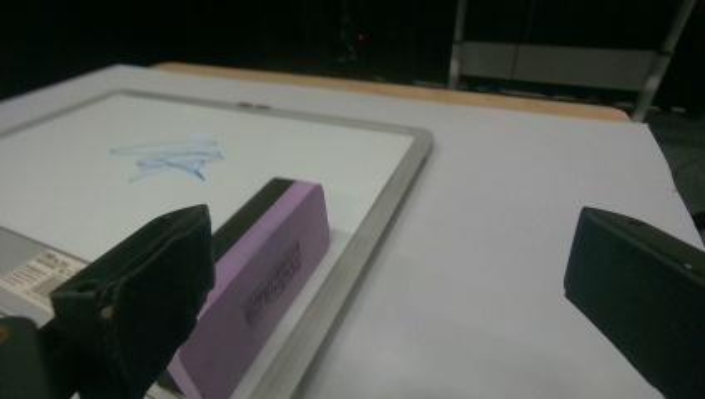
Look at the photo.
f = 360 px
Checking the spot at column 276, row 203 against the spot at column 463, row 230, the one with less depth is the spot at column 276, row 203.
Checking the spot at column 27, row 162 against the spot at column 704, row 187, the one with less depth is the spot at column 27, row 162.
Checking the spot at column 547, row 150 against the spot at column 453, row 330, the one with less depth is the spot at column 453, row 330.
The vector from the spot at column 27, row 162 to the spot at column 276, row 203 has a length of 0.321 meters.
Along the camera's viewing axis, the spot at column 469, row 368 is 0.170 meters out.
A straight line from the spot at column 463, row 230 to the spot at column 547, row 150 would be 0.145 meters long.
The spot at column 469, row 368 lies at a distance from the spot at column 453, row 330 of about 0.021 meters.
